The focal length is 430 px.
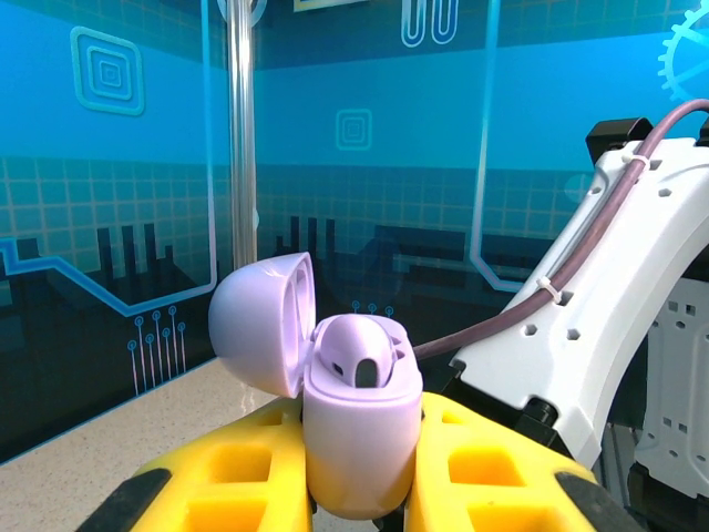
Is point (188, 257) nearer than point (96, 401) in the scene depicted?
No

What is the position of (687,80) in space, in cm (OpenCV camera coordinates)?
(46.2, -25.7, 59.3)

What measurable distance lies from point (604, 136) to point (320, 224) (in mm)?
666

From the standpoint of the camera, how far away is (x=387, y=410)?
0.208ft

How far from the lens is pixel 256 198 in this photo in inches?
37.32

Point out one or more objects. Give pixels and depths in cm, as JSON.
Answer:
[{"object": "case", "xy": [361, 439], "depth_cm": 6.4}]

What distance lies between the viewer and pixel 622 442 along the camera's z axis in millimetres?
648

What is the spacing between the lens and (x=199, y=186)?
857mm

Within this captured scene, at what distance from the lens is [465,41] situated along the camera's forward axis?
704 millimetres

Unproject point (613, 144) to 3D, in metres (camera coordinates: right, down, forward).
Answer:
(0.156, -0.073, 0.257)

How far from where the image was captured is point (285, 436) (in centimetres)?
7.1

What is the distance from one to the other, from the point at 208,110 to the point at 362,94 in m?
0.310

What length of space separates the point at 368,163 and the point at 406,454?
786 mm

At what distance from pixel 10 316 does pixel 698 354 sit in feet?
2.521

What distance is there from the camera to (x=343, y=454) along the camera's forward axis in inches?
2.56

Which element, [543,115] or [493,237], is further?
[493,237]

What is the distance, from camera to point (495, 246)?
0.744 meters

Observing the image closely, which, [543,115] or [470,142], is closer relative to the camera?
[543,115]
